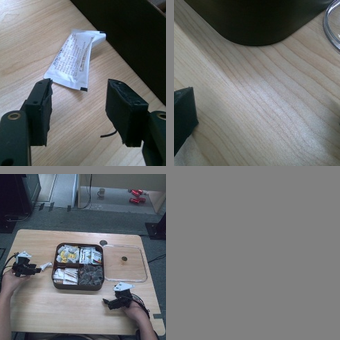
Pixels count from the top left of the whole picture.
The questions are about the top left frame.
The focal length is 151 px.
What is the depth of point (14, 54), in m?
0.153
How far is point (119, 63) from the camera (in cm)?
16.7
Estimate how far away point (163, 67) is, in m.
0.133
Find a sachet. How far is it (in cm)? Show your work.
Pixel: (74, 59)
Opposite edges: (64, 86), (83, 30)
Size in pixels = √((83 - 64)² + (86 - 30)²) = 59 px
Actual size ≈ 6.2 cm
Distance = focal length × actual size / size in pixels = 151 × 6.2 / 59 = 15.9 cm
